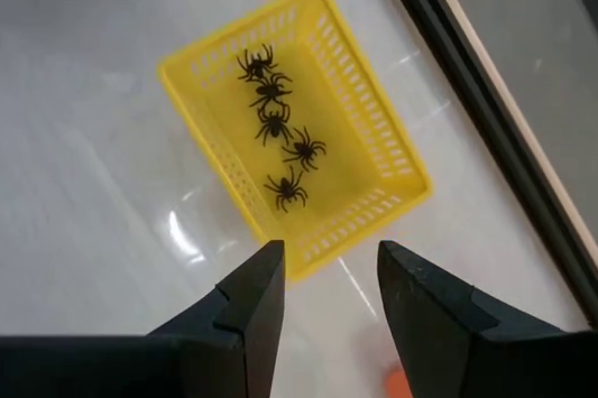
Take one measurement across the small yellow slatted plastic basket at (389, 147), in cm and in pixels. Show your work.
Actual size ≈ 15.1 cm
Opposite edges: (235, 22), (364, 237)
Apparent size = √((364 - 235)² + (237 - 22)²) = 251 px
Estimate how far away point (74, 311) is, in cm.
26.0
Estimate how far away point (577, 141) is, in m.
1.227
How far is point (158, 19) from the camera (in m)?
0.259
